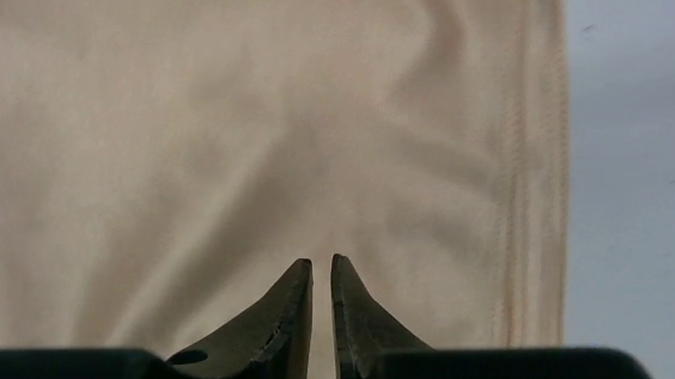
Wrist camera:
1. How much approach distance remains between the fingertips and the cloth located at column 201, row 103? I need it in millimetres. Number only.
69
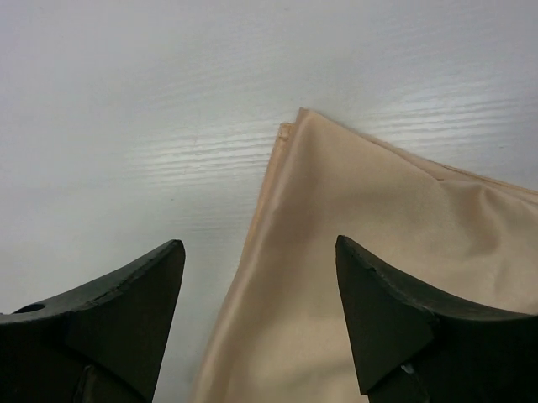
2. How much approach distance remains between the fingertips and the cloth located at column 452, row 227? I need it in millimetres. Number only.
35
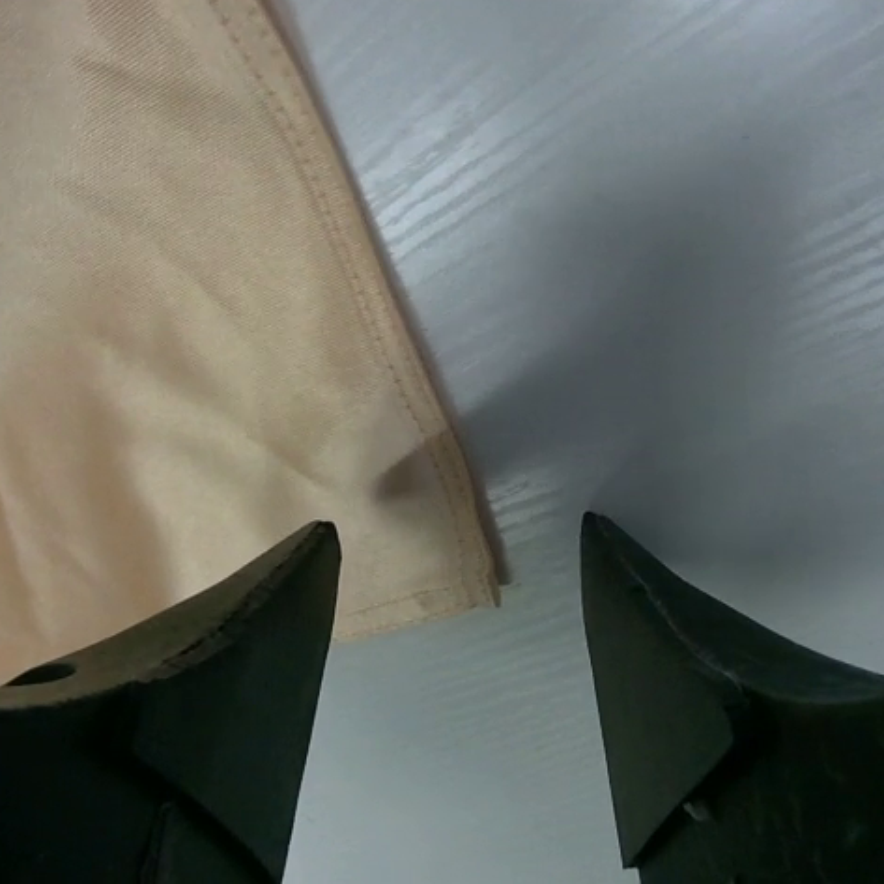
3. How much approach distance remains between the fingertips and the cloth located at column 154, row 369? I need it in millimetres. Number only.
35
